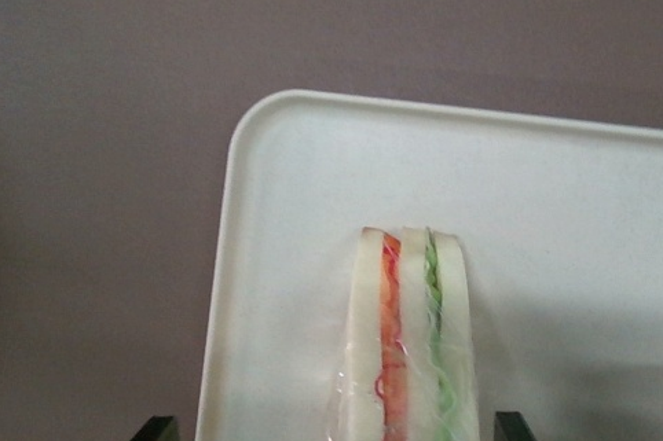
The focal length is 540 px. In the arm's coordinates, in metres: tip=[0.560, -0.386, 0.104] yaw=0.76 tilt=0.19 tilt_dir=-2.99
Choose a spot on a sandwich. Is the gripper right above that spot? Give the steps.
Sandwich: pixel (411, 399)
Where the gripper would land: (352, 365)
Error right in the picture ≈ 0.022 m
Error up in the picture ≈ -0.010 m
Picture right, in the arm's axes = (cos(yaw), sin(yaw)) = (cos(0.76), sin(0.76)) = (0.725, 0.689)
Picture up, in the arm's axes = (-sin(yaw), cos(yaw)) = (-0.689, 0.725)
Move = error right · picture right + error up · picture up = 0.022 · (0.725, 0.689) + (-0.010) · (-0.689, 0.725) = (0.023, 0.008) m
Target = tip + move = (0.560, -0.386) + (0.023, 0.008) = (0.583, -0.378) m
Distance to move = √(0.023² + 0.008²) = 0.024 m
Lined up (within 0.02 m)? 0.024 ≥ 0.02, so no
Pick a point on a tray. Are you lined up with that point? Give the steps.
Tray: pixel (590, 246)
Where the gripper would land: (352, 365)
Error right in the picture ≈ 0.099 m
Error up in the picture ≈ 0.037 m
Picture right, in the arm's axes = (cos(yaw), sin(yaw)) = (cos(0.76), sin(0.76)) = (0.725, 0.689)
Picture up, in the arm's axes = (-sin(yaw), cos(yaw)) = (-0.689, 0.725)
Move = error right · picture right + error up · picture up = 0.099 · (0.725, 0.689) + 0.037 · (-0.689, 0.725) = (0.046, 0.095) m
Target = tip + move = (0.560, -0.386) + (0.046, 0.095) = (0.606, -0.291) m
Distance to move = √(0.046² + 0.095²) = 0.106 m
Lined up (within 0.02 m)? 0.106 ≥ 0.02, so no
